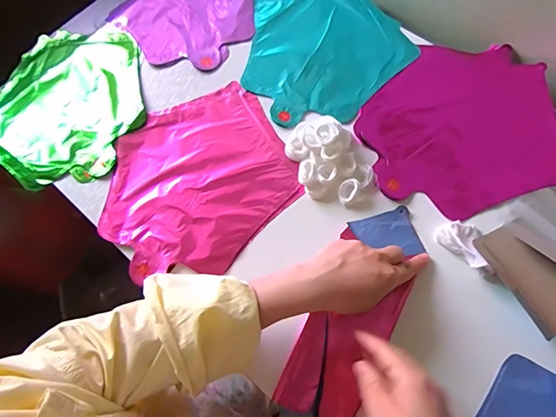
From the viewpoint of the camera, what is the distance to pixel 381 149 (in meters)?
0.485

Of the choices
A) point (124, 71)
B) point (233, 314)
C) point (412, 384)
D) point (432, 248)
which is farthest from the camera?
point (124, 71)

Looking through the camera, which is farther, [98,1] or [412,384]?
[98,1]

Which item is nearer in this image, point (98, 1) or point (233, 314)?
point (233, 314)

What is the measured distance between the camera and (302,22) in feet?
1.910

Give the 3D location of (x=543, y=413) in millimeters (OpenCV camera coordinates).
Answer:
(250, 193, 373)

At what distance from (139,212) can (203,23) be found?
31.3cm

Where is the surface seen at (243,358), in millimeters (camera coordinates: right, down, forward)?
(-31, 134, 348)

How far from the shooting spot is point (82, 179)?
0.496 m

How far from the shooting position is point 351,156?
461mm

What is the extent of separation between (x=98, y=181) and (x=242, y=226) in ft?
0.649

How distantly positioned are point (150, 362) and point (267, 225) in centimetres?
19.5

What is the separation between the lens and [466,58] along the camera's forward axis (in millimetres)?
534

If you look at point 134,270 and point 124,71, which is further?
point 124,71

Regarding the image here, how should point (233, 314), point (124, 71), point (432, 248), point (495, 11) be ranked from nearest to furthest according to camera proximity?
point (233, 314)
point (432, 248)
point (124, 71)
point (495, 11)

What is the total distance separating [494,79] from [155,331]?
50.6 cm

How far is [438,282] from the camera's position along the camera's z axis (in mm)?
421

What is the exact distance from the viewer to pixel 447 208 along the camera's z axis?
0.450m

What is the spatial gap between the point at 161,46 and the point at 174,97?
0.318 feet

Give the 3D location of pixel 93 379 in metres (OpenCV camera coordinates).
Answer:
(-0.143, 0.133, 0.301)

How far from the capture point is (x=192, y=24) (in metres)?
0.594

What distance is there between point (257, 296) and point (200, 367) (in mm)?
77

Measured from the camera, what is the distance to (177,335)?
325 mm
